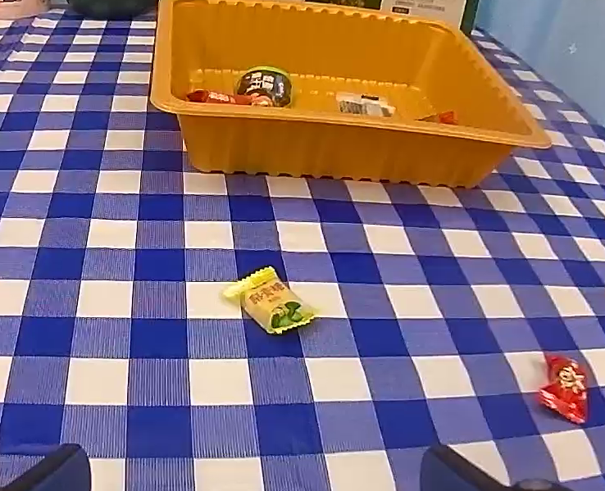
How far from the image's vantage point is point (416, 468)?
0.25m

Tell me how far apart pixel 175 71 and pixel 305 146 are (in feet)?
0.43

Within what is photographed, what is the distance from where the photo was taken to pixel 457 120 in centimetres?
50.7

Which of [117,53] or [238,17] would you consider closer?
[238,17]

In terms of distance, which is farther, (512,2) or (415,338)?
(512,2)

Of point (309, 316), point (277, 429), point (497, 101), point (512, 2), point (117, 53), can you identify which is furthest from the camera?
point (512, 2)

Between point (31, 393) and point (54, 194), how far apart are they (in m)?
0.16

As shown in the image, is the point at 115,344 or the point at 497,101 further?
the point at 497,101

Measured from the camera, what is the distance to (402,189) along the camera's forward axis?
0.44 m

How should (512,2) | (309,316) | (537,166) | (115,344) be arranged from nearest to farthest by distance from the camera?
(115,344)
(309,316)
(537,166)
(512,2)

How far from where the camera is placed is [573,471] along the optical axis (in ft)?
0.86

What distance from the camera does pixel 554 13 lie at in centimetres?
89.9

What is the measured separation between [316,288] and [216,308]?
2.28 inches

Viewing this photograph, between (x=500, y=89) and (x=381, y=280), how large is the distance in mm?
214

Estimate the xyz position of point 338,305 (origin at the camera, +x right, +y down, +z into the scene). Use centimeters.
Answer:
(1.9, 3.2, 32.9)

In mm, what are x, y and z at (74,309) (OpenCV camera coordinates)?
(-115, 31, 293)

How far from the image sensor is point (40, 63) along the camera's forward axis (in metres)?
0.52

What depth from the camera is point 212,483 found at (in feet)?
0.76

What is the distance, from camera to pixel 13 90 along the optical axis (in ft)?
1.52

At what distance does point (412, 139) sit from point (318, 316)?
15.0 cm

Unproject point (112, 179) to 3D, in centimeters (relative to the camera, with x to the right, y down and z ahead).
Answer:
(-12.4, -4.5, 38.8)

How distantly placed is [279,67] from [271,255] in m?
0.25

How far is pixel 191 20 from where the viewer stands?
1.647 feet
